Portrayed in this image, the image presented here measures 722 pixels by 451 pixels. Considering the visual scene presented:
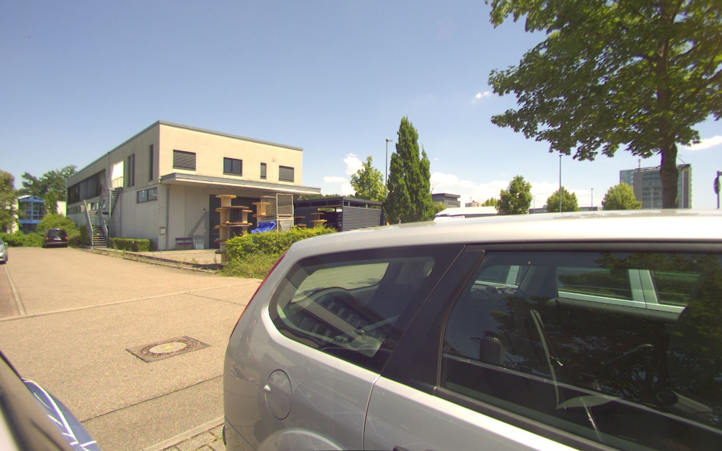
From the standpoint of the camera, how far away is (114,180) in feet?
125

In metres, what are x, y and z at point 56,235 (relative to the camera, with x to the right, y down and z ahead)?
(-28.84, 1.03, 36.17)

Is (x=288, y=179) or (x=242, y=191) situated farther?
(x=288, y=179)

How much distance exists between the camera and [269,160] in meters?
33.0

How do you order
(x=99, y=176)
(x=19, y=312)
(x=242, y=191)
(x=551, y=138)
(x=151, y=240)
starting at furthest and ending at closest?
(x=99, y=176)
(x=242, y=191)
(x=151, y=240)
(x=551, y=138)
(x=19, y=312)

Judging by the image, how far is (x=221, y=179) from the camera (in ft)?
88.5

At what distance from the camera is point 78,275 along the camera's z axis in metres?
13.7

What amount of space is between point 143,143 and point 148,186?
3829 millimetres

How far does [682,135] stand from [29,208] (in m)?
97.4

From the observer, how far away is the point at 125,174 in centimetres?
3351

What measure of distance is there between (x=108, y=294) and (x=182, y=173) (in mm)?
20801

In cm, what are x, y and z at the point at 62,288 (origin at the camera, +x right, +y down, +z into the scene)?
(-800, 171, 1027)

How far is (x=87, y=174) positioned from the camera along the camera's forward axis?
46941mm

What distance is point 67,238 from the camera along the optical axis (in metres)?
36.6

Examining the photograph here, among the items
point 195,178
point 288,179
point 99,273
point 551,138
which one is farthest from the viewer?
point 288,179

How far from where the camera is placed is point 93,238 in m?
33.7

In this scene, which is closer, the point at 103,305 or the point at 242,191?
the point at 103,305

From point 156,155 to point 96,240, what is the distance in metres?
13.2

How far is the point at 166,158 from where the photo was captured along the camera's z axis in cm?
2709

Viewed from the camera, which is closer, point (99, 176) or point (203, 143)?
point (203, 143)

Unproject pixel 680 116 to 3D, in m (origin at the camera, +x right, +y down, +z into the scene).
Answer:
(6.21, -2.01, 7.18)

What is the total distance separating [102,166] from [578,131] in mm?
45256

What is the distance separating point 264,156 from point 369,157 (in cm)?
943
